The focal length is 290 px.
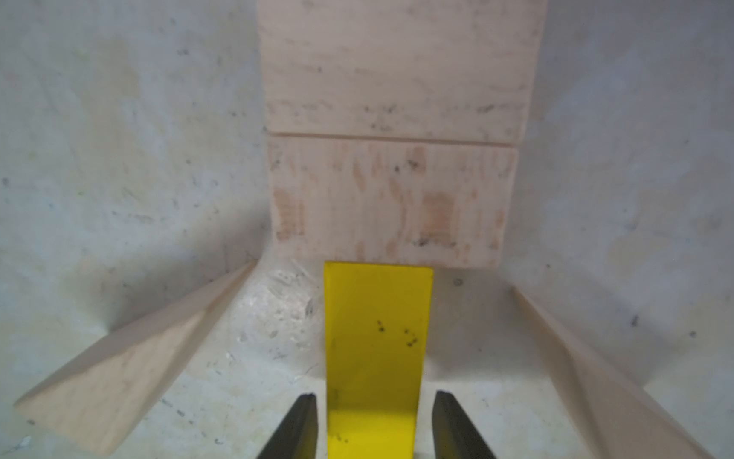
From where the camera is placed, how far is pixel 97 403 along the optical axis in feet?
0.258

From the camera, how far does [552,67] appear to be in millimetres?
70

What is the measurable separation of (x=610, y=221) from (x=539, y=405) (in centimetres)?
6.7

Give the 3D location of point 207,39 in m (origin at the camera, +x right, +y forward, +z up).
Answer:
(-0.041, 0.075, 0.045)

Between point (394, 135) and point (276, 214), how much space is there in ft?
0.108

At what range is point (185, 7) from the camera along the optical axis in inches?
2.87

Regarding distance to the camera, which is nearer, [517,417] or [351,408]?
[351,408]

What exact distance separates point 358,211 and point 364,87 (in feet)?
0.083

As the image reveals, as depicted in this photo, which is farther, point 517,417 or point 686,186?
point 517,417

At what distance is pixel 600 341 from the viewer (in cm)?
9.3

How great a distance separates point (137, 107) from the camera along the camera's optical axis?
8.1 cm

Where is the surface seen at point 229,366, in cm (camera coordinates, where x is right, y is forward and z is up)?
(-5.0, 10.8, -4.7)

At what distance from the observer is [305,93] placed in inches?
2.45

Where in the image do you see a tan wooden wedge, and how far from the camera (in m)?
(121, 372), 0.078 m

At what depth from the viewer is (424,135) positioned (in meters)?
0.063

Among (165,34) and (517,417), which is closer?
(165,34)

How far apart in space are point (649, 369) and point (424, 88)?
0.117m

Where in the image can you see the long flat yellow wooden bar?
(377, 342)

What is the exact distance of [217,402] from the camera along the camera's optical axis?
114 mm
